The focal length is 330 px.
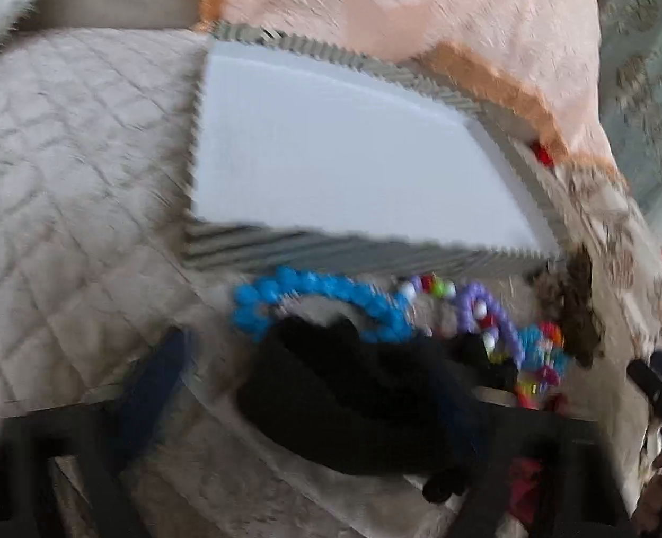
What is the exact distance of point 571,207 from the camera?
1.576 ft

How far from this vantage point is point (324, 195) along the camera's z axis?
0.19m

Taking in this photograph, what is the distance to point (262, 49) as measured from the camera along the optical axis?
24.2 cm

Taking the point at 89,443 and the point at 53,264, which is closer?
the point at 89,443

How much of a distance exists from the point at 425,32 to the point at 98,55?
364 mm

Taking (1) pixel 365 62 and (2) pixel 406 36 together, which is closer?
(1) pixel 365 62

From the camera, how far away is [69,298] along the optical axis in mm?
104

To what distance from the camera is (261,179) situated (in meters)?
0.18

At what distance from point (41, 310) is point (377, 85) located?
0.34m

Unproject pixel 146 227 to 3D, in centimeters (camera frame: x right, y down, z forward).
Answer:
(-8.7, -1.9, 13.6)

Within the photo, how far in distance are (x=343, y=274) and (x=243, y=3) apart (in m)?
0.32

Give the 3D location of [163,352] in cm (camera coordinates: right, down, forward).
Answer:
(-4.7, 2.5, 8.2)

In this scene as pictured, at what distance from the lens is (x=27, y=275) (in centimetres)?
9.8

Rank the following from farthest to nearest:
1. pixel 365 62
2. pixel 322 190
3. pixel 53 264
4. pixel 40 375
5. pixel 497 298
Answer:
1. pixel 365 62
2. pixel 497 298
3. pixel 322 190
4. pixel 53 264
5. pixel 40 375

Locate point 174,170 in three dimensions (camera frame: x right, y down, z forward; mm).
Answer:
(-86, -54, 160)

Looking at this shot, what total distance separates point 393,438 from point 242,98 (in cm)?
23.1

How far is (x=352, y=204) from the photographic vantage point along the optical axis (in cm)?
19.7

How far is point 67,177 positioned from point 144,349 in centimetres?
10.8

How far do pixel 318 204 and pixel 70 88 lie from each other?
213mm

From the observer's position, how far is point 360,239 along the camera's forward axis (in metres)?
0.13

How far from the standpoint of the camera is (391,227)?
0.660ft

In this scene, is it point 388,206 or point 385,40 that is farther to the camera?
point 385,40

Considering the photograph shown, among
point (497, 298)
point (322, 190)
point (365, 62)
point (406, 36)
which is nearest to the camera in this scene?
point (322, 190)
